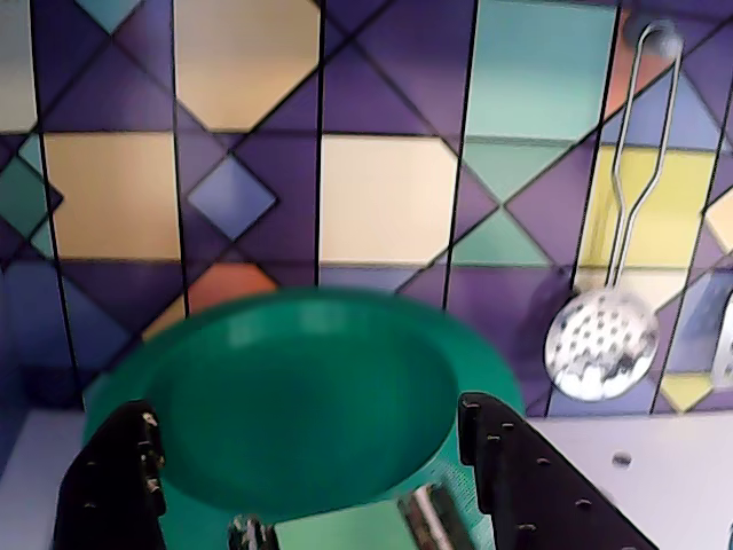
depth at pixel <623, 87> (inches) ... 13.5
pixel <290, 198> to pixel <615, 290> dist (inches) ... 6.6
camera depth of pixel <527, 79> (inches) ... 13.2
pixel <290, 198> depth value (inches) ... 13.5
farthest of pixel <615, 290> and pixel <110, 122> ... pixel <615, 290>
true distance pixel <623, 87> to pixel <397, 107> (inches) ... 4.2
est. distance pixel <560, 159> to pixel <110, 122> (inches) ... 8.1
